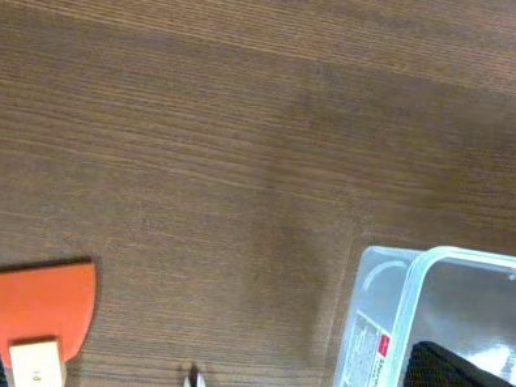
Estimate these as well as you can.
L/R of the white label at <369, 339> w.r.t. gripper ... right
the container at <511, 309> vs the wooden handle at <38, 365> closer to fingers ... wooden handle
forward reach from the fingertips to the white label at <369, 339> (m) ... 0.15
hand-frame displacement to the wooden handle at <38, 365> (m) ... left 0.12; down 0.16; forward 0.16
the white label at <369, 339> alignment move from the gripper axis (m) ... right 0.11; down 0.13
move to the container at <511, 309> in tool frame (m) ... right 0.25; down 0.15; forward 0.21
